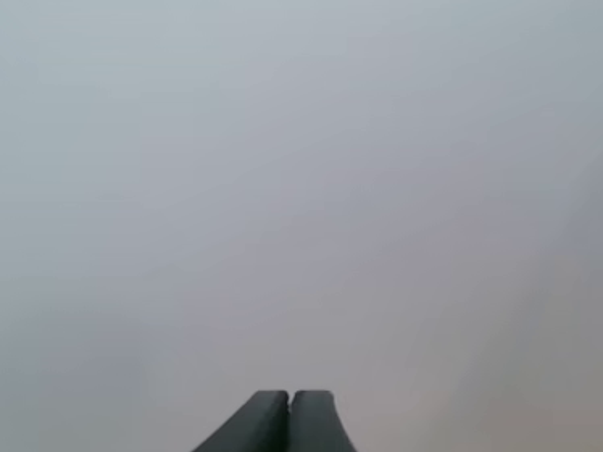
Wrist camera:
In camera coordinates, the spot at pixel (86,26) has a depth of 492 millimetres.
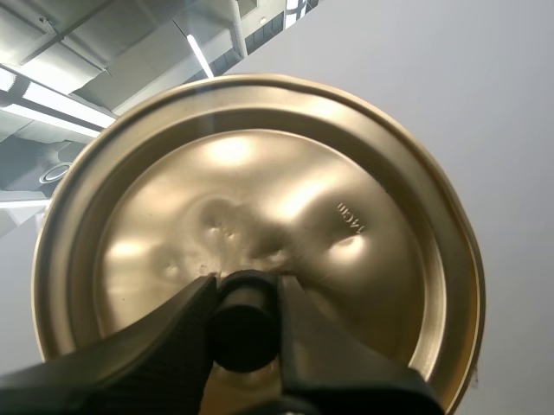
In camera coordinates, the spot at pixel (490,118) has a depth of 344 millimetres.
